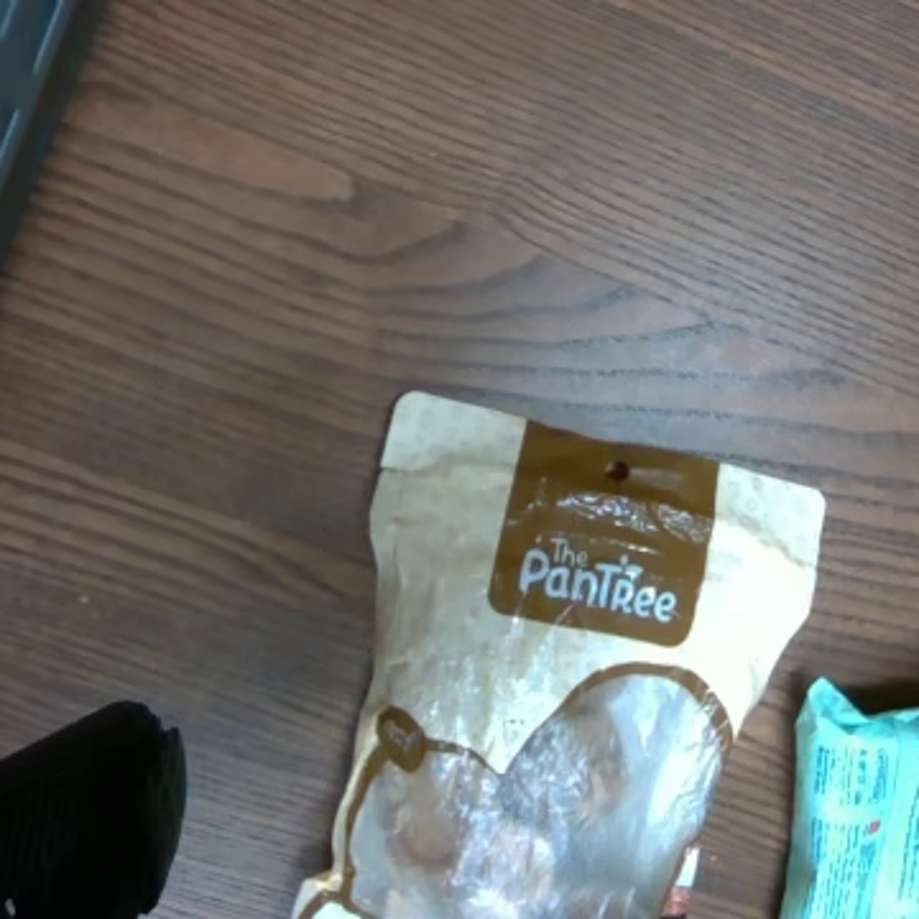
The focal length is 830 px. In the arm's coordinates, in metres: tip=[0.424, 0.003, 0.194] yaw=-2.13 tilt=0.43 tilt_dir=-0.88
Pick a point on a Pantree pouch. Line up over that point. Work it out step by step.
Pantree pouch: at (598, 565)
Spot straight below the gripper: (489, 540)
Error right in the picture ≈ 0.036 m
Error up in the picture ≈ -0.008 m
Picture right, in the arm's axes = (cos(yaw), sin(yaw)) = (cos(-2.13), sin(-2.13)) = (-0.531, -0.848)
Picture up, in the arm's axes = (-sin(yaw), cos(yaw)) = (0.848, -0.531)
Move = error right · picture right + error up · picture up = 0.036 · (-0.531, -0.848) + (-0.008) · (0.848, -0.531) = (-0.026, -0.026) m
New position = tip + move = (0.424, 0.003) + (-0.026, -0.026) = (0.398, -0.023) m
Distance to move = √((-0.026)² + (-0.026)²) = 0.037 m
Lined up before moving (within 0.02 m)? 0.037 ≥ 0.02, so no
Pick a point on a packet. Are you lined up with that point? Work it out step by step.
Packet: at (899, 769)
Spot straight below the gripper: (489, 540)
Error right in the picture ≈ 0.144 m
Error up in the picture ≈ -0.082 m
Picture right, in the arm's axes = (cos(yaw), sin(yaw)) = (cos(-2.13), sin(-2.13)) = (-0.531, -0.848)
Picture up, in the arm's axes = (-sin(yaw), cos(yaw)) = (0.848, -0.531)
Move = error right · picture right + error up · picture up = 0.144 · (-0.531, -0.848) + (-0.082) · (0.848, -0.531) = (-0.146, -0.079) m
New position = tip + move = (0.424, 0.003) + (-0.146, -0.079) = (0.278, -0.076) m
Distance to move = √((-0.146)² + (-0.079)²) = 0.166 m
Lined up (within 0.02 m)? 0.166 ≥ 0.02, so no
